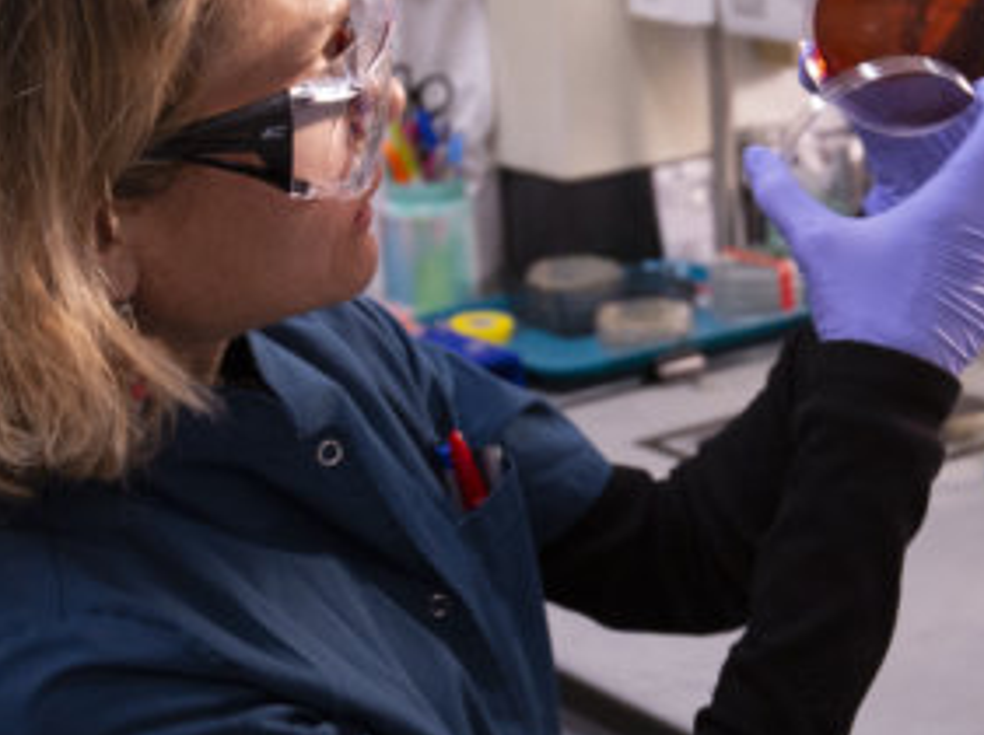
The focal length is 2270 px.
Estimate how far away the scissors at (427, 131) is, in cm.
290.6
